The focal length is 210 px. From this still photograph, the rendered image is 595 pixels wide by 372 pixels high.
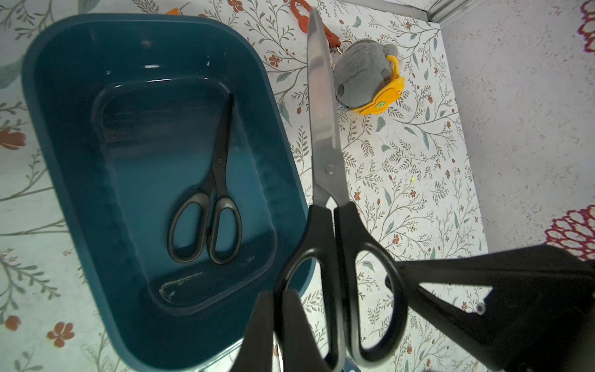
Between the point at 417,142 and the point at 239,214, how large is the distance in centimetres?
36.1

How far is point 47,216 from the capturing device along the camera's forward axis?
0.168 m

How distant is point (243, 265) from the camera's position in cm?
22.8

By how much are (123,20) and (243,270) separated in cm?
23.3

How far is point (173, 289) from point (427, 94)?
21.01 inches

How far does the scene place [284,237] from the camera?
23.9 cm

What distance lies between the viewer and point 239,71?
213mm

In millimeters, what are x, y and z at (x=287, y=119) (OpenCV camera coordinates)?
(4, -81, 279)

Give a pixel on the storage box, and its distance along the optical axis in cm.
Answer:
(61, 135), 14.6 cm

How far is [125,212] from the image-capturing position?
193 millimetres

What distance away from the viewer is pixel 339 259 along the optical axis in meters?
0.102

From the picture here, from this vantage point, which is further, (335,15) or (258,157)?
(335,15)

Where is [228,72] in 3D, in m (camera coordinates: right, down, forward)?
(-0.059, -0.112, 0.223)

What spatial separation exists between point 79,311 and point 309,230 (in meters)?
0.208

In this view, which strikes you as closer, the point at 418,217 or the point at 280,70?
the point at 280,70

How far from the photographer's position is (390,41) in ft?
1.305

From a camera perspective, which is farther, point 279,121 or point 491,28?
point 491,28

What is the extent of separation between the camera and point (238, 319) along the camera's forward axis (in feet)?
0.597
